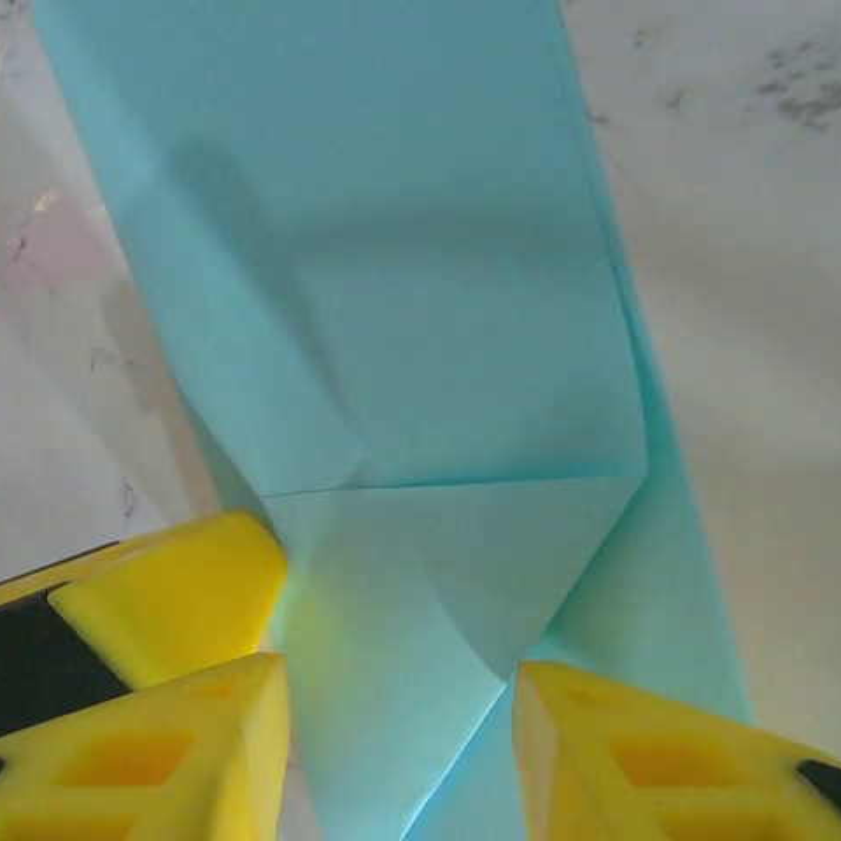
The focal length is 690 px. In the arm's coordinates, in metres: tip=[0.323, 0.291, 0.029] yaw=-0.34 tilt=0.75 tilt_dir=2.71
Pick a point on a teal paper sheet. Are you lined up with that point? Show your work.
Teal paper sheet: pixel (365, 263)
Where the gripper would land if lowered vertically: (475, 637)
Offset right in the image: about -0.020 m
Offset up in the image: about 0.053 m
Image right, in the arm's axes = (cos(yaw), sin(yaw)) = (cos(-0.34), sin(-0.34)) = (0.943, -0.333)
Image up, in the arm's axes = (-sin(yaw), cos(yaw)) = (0.333, 0.943)
Move = offset right * image right + offset up * image up = -0.020 * (0.943, -0.333) + 0.053 * (0.333, 0.943) = (-0.001, 0.057) m
New position = tip + move = (0.323, 0.291) + (-0.001, 0.057) = (0.322, 0.348) m
Length of the move = sqrt((-0.001)^2 + 0.057^2) = 0.057 m
Lined up (within 0.02 m)? 0.057 >= 0.02, so no
